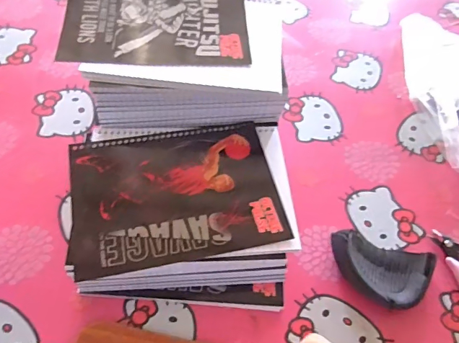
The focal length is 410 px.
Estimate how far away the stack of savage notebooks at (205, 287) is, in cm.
42.3
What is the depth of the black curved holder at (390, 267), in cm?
42.3
